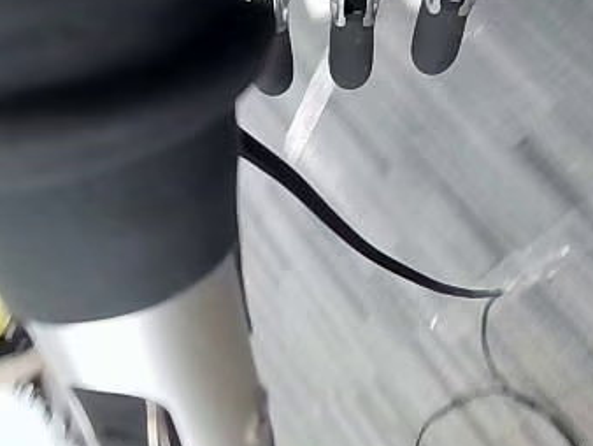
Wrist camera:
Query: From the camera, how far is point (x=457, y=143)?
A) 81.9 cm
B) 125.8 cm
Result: A
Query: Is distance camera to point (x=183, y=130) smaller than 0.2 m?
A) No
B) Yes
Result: B
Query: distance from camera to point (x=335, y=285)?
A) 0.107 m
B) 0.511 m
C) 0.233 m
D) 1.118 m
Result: D
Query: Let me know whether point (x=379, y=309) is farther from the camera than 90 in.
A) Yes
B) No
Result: B
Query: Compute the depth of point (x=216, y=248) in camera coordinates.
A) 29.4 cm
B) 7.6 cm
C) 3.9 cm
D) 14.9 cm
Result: B
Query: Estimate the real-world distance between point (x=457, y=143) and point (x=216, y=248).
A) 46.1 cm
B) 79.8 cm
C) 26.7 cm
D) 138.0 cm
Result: B
